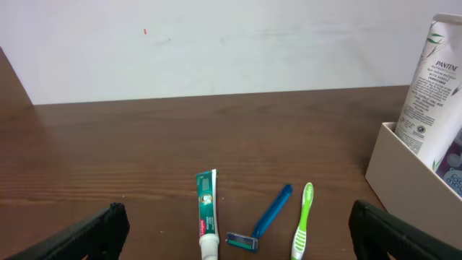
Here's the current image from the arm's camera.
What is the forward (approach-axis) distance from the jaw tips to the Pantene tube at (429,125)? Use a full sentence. Along where the gripper points, the separation between its tips and the Pantene tube at (429,125) is 13.9 centimeters.
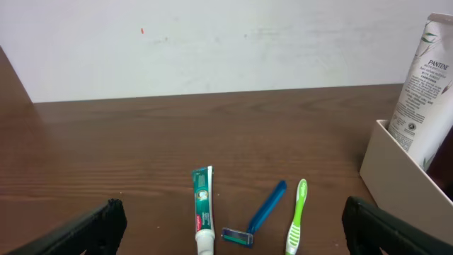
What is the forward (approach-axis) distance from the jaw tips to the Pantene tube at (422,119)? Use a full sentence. Along where the gripper points, the separation between its tips and the Pantene tube at (422,119) is 13.9 centimeters.
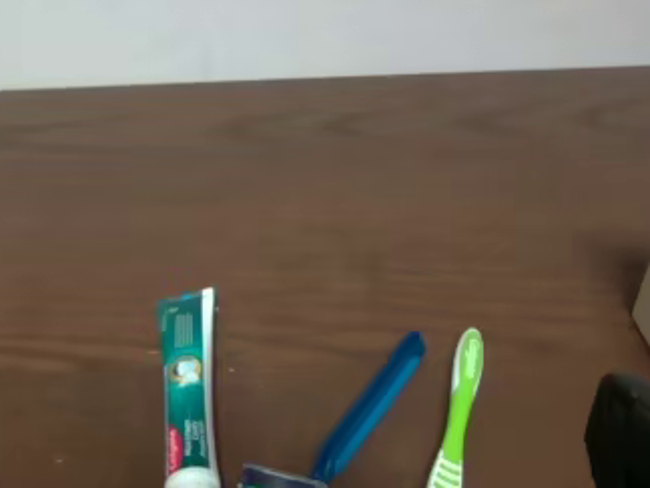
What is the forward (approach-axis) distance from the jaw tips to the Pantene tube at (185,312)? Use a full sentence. Along where the gripper points, the separation between its tips and the Pantene tube at (185,312) is 20.1 centimeters.
